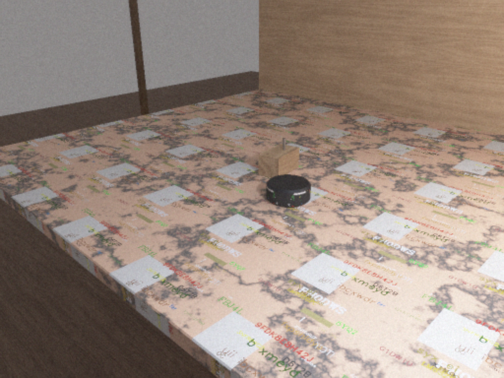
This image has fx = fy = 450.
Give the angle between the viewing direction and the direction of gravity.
66°.
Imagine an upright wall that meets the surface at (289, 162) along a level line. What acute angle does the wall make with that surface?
0°.
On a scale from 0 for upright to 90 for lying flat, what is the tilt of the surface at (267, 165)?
0°.
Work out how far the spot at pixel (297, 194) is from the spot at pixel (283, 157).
154 mm.
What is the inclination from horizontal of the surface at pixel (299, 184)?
2°.
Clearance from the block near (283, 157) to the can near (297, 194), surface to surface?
52 mm.
